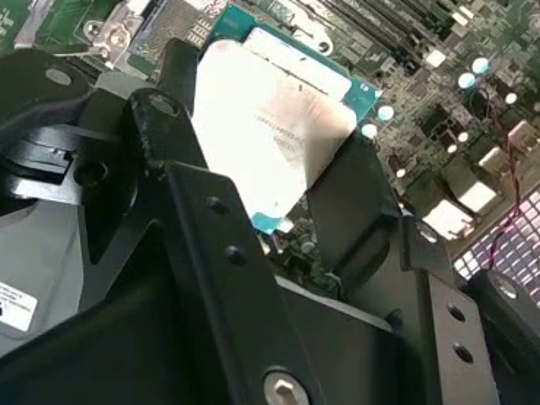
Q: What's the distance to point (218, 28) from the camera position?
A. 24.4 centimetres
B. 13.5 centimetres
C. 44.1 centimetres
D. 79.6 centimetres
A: B
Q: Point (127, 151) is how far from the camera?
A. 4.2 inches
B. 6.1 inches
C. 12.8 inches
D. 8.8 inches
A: A
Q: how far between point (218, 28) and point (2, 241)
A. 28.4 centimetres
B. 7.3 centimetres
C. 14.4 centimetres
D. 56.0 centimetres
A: C
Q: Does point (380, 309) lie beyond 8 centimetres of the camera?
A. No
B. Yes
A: B
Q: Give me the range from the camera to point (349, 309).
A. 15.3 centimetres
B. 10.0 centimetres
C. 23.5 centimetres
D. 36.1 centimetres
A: B
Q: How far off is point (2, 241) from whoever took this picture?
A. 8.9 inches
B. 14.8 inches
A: A
